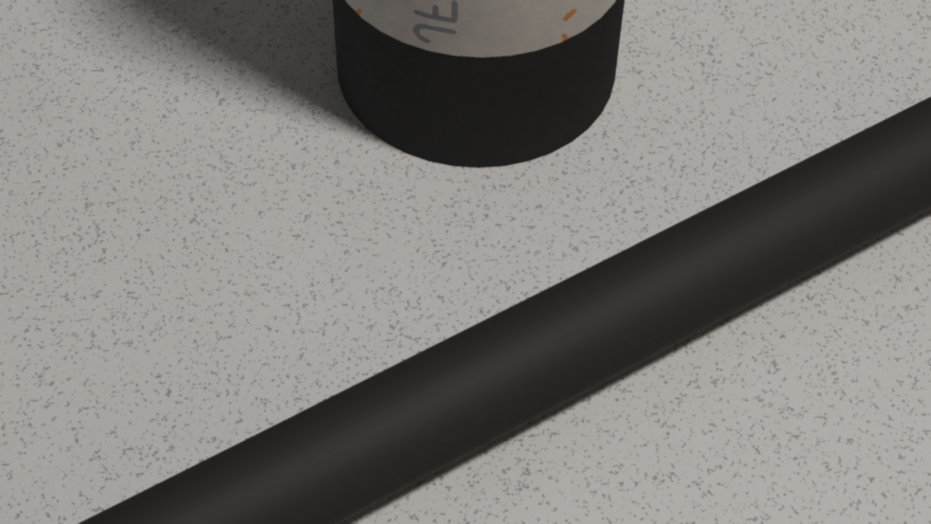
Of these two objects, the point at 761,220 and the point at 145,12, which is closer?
the point at 761,220

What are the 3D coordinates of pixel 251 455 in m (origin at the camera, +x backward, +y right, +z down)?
(-0.339, -0.044, 0.040)

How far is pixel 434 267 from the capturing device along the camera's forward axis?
402 mm

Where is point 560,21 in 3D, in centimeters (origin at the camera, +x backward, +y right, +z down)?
(-38.9, 2.3, -5.7)

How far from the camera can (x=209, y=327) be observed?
0.390 meters

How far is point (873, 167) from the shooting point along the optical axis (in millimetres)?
391

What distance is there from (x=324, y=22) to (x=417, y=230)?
79mm

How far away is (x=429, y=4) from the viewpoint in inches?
14.97

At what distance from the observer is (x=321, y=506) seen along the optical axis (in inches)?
13.38

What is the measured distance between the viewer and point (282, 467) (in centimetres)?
33.7

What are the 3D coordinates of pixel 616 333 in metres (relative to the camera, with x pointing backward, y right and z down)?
(-0.364, 0.034, 0.016)

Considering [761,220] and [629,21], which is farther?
[629,21]

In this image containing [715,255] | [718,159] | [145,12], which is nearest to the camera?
[715,255]

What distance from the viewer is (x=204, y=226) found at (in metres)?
0.409

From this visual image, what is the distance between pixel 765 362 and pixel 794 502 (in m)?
0.038

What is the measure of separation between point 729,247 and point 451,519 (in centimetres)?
8.9

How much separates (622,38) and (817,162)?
0.268 feet

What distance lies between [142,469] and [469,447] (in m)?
0.074

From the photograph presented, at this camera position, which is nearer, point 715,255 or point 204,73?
point 715,255

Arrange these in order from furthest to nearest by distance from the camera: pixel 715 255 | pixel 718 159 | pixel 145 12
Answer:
pixel 145 12
pixel 718 159
pixel 715 255

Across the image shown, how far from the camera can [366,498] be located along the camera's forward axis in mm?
346

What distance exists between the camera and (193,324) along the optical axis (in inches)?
15.38

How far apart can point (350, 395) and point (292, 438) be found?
0.66 inches
